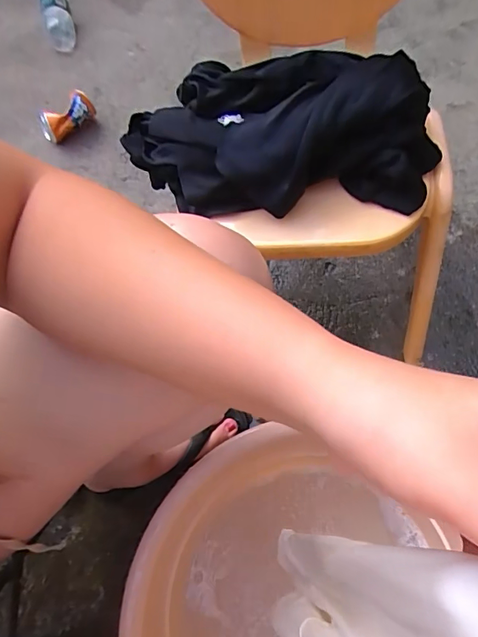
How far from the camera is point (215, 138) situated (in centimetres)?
49.5

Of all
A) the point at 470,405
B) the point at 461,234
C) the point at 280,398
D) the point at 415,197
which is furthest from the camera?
the point at 461,234

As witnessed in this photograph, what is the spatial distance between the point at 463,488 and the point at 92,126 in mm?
1010

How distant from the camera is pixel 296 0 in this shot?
1.815ft

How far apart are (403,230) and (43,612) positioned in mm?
670

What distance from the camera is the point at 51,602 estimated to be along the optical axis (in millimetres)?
588

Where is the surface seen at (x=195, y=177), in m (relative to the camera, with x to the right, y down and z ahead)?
(-0.045, -0.154, 0.511)

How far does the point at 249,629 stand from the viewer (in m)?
0.54

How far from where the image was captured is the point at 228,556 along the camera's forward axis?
57.3cm

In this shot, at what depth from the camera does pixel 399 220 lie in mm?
474

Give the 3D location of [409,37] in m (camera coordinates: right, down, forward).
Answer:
(0.358, -0.576, 0.931)

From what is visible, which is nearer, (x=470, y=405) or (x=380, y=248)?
(x=470, y=405)

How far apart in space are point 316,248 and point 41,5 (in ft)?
2.91

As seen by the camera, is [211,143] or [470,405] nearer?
[470,405]

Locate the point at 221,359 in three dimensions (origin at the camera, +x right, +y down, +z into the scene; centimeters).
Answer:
(-0.7, 1.9, 19.1)

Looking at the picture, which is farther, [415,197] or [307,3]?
[307,3]

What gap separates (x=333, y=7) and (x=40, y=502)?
62.1cm

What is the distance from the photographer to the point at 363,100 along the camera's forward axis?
1.428 ft

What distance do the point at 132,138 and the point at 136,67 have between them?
56.8 cm

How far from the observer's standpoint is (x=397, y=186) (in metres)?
0.46

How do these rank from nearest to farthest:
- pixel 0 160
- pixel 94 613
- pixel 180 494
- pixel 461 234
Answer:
pixel 0 160
pixel 180 494
pixel 94 613
pixel 461 234

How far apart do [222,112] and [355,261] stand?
0.39 m

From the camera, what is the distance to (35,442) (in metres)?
0.34
